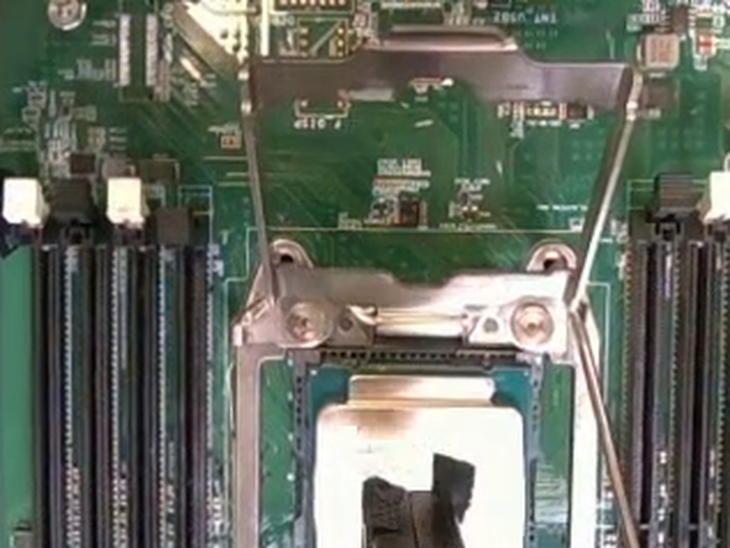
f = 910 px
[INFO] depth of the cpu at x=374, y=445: 185 mm.
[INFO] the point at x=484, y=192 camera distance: 189 mm.
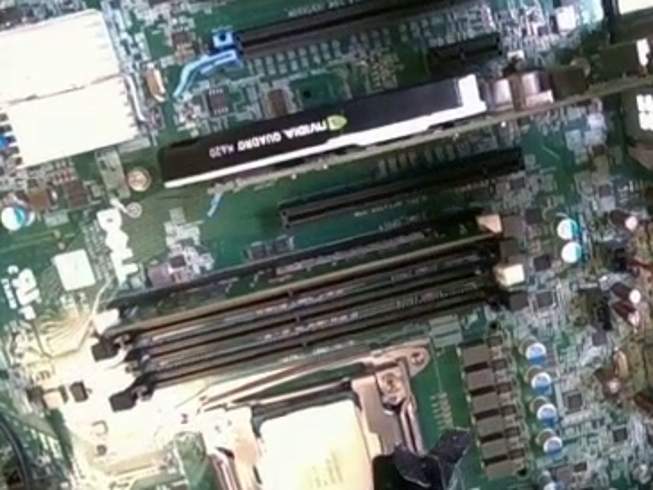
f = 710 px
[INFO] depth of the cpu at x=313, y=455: 271 mm.
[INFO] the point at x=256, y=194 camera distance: 258 mm.
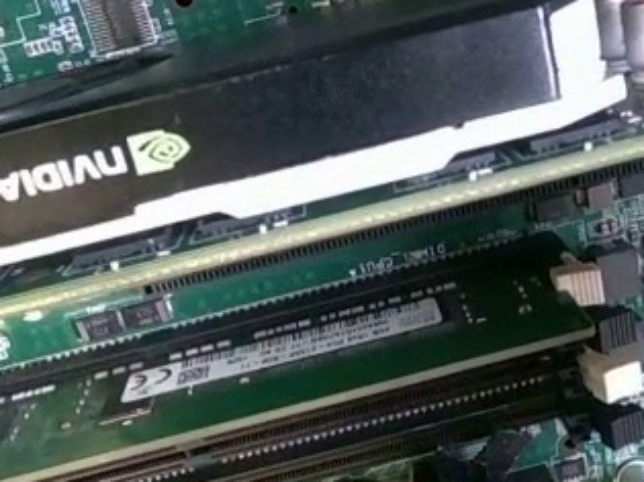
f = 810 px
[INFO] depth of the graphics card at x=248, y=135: 66 mm.
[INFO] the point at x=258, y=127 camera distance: 66 mm.
